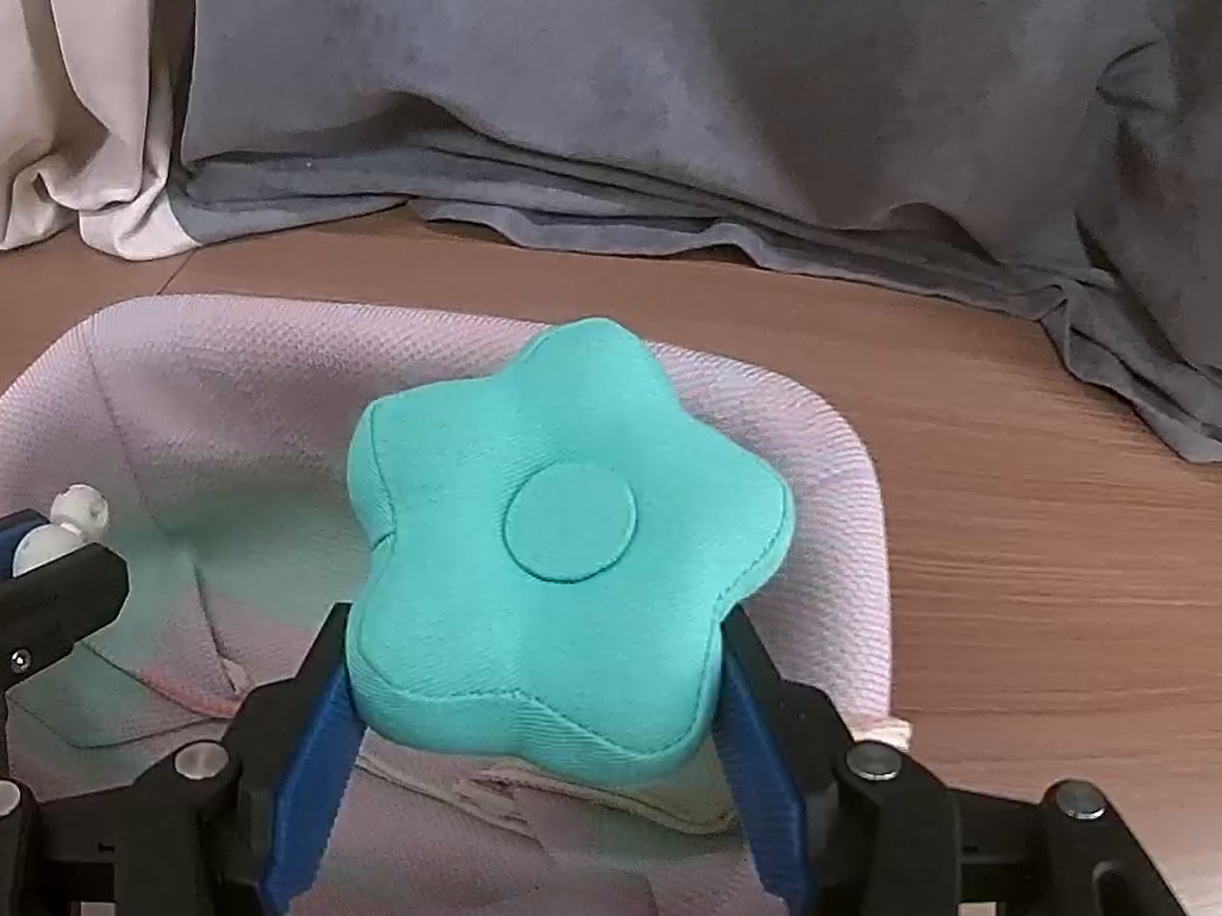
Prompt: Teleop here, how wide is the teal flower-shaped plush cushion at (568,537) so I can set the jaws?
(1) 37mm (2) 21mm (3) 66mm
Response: (3)

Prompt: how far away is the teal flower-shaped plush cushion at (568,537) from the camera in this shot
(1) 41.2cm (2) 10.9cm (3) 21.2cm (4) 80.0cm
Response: (2)

